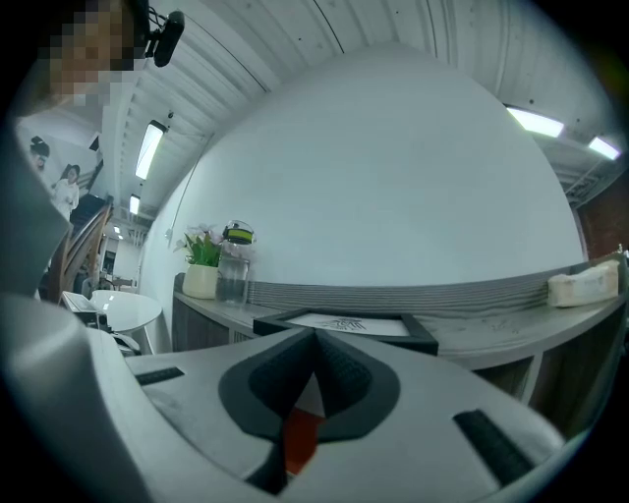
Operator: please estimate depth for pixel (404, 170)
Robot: 23.9 centimeters, roughly.
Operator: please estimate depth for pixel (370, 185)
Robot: 26.6 centimeters, roughly.
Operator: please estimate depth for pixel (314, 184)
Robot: 32.9 centimeters, roughly.
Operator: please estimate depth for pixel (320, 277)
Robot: 26.6 centimeters, roughly.
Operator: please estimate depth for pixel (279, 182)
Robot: 38.9 centimeters, roughly.
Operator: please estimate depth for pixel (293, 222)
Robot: 32.9 centimeters, roughly.
